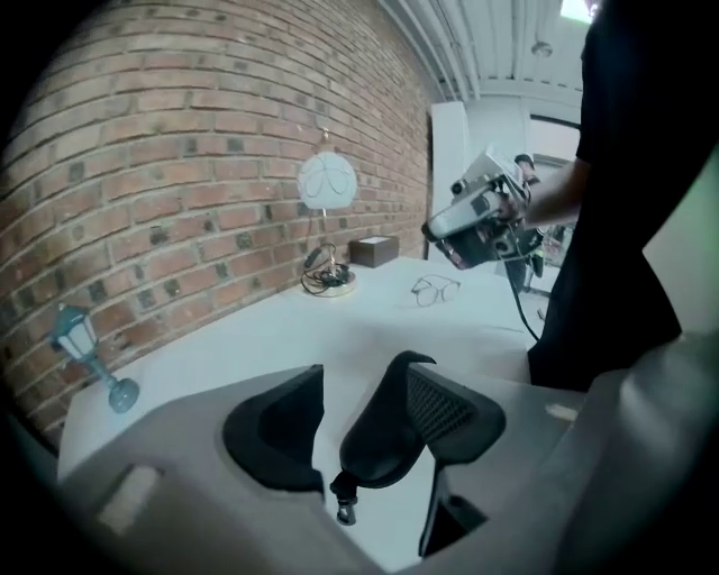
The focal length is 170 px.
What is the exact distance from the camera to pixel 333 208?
14.23 inches

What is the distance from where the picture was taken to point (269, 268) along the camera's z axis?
0.445 m

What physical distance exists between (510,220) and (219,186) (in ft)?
1.785

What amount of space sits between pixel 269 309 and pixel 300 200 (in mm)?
331

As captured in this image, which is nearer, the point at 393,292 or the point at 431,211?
the point at 393,292

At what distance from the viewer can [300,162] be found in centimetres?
43.1

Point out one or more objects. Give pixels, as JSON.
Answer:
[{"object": "case", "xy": [382, 432]}]

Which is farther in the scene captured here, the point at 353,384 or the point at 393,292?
the point at 393,292

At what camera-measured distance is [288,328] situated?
33.5 cm

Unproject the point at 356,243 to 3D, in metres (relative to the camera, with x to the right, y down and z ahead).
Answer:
(-0.023, -0.154, 0.672)

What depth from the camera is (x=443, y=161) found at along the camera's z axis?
113.5cm

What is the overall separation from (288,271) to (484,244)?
495mm

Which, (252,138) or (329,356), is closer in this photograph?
(329,356)

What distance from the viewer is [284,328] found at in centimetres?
33.3

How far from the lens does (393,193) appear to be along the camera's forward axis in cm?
90.3

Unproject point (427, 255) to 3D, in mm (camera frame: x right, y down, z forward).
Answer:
(616, -246, 1544)

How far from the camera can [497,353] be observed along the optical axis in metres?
0.247

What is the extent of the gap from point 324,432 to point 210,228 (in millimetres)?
442
